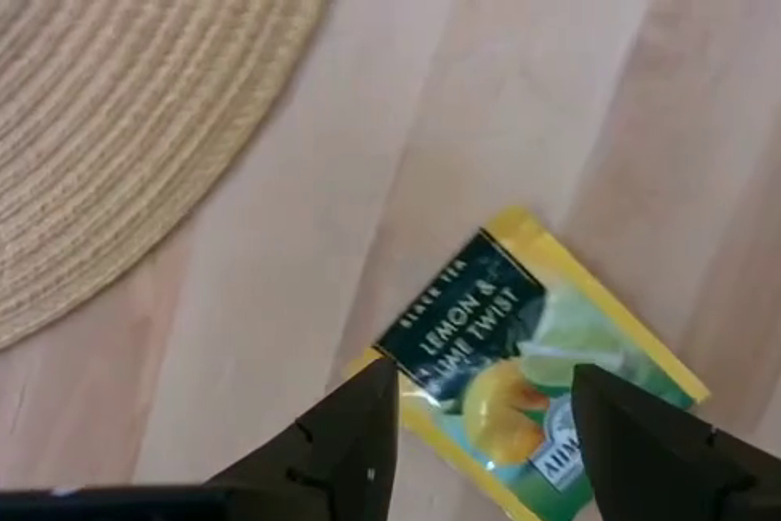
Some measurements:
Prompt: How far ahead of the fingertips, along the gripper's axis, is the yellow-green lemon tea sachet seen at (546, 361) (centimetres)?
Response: About 3.2 cm

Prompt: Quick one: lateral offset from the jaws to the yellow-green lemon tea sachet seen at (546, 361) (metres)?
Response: 0.017 m to the right

